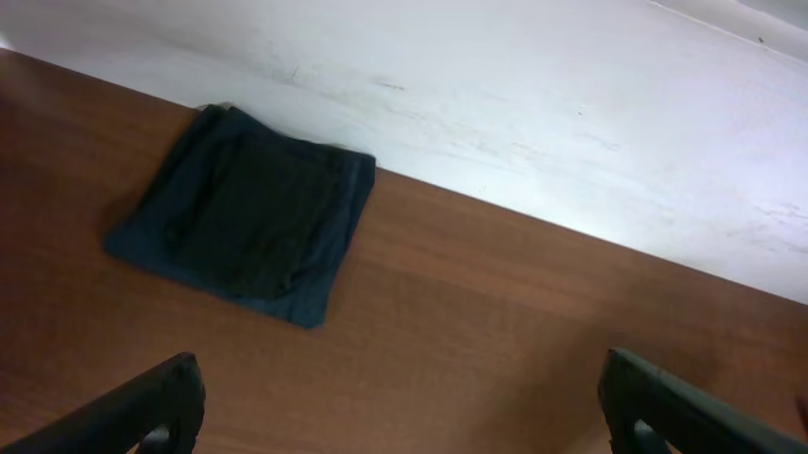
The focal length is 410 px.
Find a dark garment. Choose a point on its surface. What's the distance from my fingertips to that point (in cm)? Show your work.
Where the fingertips would meet: pixel (401, 372), depth ≈ 9.5 cm
Dark garment: pixel (284, 221), depth ≈ 50.3 cm
Forward = object depth - fingertip depth = 50.3 - 9.5 = 40.8 cm
Right of the fingertips ≈ -14.8 cm
Down from the fingertips ≈ -4.2 cm
Distance = √(forward² + right² + down²) = √(40.8² + (-14.8)² + (-4.2)²) = 43.6 cm
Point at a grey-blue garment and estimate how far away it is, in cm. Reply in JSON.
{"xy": [139, 244], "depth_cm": 46.2}
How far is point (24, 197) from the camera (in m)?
0.49
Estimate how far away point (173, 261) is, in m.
0.47
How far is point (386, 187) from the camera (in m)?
0.62
